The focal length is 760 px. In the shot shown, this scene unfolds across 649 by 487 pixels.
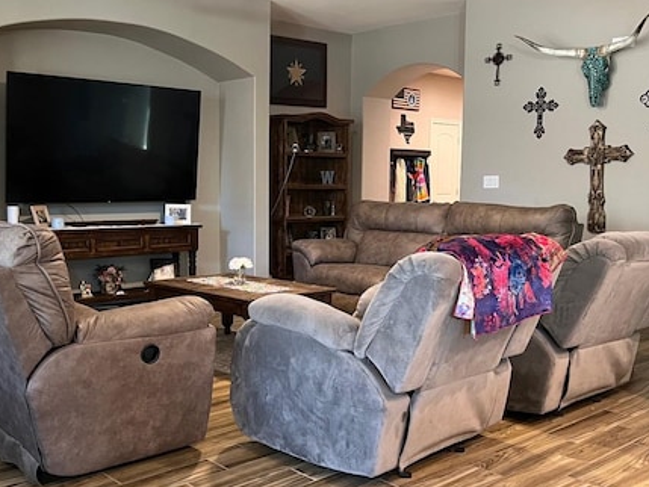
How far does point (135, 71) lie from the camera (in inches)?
274

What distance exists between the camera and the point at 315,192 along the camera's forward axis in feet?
28.1

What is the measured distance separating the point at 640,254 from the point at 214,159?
191 inches

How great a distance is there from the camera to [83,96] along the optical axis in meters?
6.31

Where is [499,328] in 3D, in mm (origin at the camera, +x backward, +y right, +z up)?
(-2907, 655, -320)

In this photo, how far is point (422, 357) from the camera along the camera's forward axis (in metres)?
2.77

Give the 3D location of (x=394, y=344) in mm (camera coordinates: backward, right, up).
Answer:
(-2745, 247, -359)

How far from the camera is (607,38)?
6.52m

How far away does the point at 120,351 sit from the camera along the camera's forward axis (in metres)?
2.84

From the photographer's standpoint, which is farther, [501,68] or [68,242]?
[501,68]

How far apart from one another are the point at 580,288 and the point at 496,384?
2.24 feet

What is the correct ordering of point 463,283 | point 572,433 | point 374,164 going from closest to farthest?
point 463,283 → point 572,433 → point 374,164

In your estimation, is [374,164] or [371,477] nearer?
[371,477]

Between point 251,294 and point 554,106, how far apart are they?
370 centimetres

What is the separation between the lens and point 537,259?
3.06m

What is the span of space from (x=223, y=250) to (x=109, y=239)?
1.69 m

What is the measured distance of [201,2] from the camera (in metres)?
6.73

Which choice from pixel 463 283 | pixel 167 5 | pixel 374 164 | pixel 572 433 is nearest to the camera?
pixel 463 283

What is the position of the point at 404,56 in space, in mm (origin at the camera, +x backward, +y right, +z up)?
(-8547, 885, 2074)

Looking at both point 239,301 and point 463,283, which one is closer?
point 463,283

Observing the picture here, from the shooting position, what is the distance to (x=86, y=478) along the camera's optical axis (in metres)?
2.91

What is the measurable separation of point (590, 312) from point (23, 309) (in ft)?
8.38

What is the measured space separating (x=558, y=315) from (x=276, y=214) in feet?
15.6
